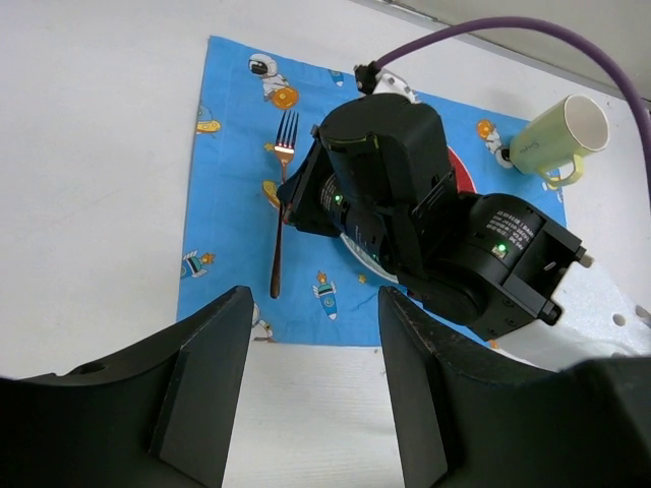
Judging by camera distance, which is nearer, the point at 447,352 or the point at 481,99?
the point at 447,352

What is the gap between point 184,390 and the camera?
8.1cm

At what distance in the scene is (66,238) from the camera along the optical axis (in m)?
0.389

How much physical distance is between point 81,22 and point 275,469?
0.528m

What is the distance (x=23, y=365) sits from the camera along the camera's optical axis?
35.6cm

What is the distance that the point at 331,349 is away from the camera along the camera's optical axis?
17.90 inches

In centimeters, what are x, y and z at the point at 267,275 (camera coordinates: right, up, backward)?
(-6.9, -2.8, -44.7)

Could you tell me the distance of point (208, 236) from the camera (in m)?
0.435

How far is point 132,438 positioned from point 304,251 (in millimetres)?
407

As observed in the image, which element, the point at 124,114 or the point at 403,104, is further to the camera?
the point at 124,114

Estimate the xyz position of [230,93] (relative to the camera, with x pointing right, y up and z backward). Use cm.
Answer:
(-11.8, 18.9, -47.7)

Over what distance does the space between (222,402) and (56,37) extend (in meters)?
0.495

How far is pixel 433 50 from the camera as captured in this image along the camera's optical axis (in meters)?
0.610

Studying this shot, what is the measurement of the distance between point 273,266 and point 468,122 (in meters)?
0.376

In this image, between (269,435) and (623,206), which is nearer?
(269,435)

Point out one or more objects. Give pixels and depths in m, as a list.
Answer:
- placemat [230, 184]: 0.455 m
- fork [277, 256]: 0.450 m

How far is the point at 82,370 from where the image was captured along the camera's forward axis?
7.3cm

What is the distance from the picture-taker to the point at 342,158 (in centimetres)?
24.0
